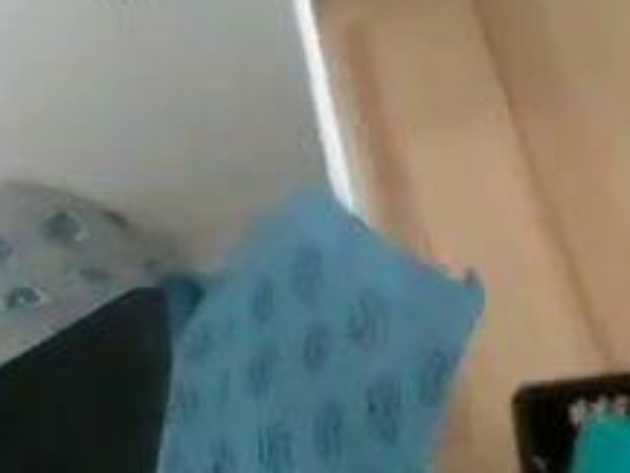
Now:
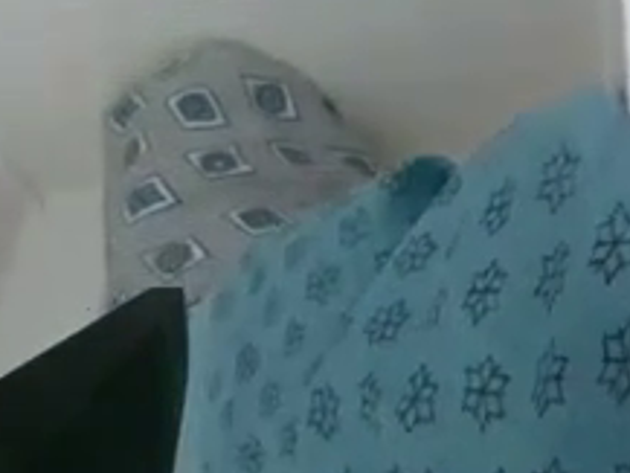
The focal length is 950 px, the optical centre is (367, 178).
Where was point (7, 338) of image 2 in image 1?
out of view
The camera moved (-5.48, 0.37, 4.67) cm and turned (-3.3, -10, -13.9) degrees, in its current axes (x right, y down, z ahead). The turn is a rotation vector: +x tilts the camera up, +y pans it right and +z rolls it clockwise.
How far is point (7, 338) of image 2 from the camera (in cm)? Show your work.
Match in image 1: out of view, so can't triangulate
Depth ≈ 37.9 cm
